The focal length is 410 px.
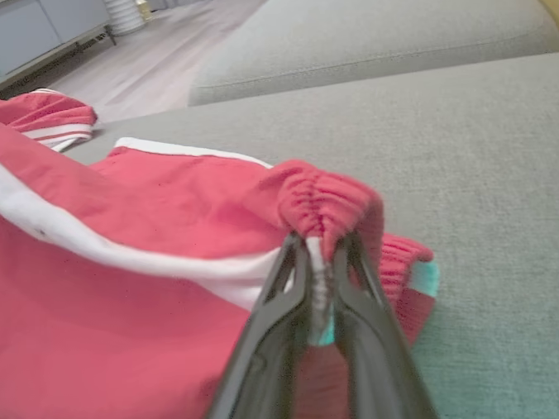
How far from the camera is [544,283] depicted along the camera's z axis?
0.15 m

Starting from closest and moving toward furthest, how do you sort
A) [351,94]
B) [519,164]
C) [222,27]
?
[519,164] < [351,94] < [222,27]

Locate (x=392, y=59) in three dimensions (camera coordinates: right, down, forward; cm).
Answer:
(14.8, -19.6, 52.1)

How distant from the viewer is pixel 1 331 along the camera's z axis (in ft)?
0.52

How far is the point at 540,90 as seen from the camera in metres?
0.26

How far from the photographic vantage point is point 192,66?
80.80 inches

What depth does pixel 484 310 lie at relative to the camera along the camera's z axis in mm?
149

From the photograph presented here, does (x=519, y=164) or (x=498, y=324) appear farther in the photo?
(x=519, y=164)

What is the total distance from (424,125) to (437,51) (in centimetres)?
30.1

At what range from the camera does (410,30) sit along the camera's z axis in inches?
20.82

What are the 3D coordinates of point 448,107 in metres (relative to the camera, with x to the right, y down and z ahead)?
(0.117, -0.071, 0.273)

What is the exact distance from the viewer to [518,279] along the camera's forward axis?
0.15 m

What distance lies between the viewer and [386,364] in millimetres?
64

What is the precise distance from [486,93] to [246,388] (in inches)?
11.13

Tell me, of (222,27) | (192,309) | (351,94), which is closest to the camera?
(192,309)

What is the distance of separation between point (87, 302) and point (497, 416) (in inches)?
5.70

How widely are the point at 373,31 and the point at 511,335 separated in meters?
0.51

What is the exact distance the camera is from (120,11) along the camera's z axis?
10.387 ft

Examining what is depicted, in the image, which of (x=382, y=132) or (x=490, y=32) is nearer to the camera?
(x=382, y=132)

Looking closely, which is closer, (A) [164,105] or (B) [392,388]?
(B) [392,388]

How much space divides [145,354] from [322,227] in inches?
3.11

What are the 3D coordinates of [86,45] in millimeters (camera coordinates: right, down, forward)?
(-1462, -1253, 3217)

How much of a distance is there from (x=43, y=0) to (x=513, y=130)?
3.00 m
